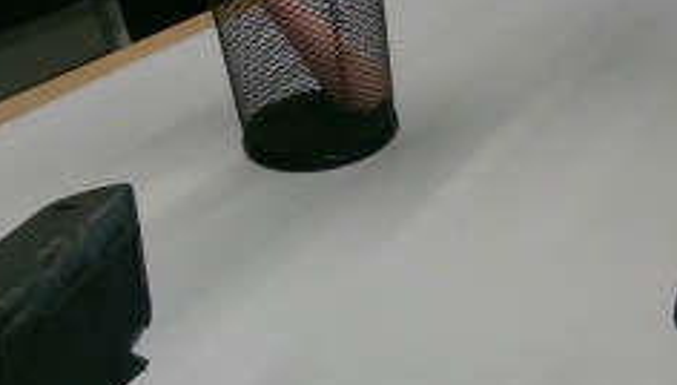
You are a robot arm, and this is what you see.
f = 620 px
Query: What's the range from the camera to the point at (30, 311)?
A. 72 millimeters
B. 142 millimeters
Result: A
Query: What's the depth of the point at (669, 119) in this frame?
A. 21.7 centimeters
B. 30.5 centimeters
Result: B
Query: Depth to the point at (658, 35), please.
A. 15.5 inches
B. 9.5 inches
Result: A
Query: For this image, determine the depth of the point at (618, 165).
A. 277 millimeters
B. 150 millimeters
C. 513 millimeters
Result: A
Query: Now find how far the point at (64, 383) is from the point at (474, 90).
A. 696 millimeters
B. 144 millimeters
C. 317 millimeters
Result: C
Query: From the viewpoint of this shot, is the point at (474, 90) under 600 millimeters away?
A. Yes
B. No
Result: A
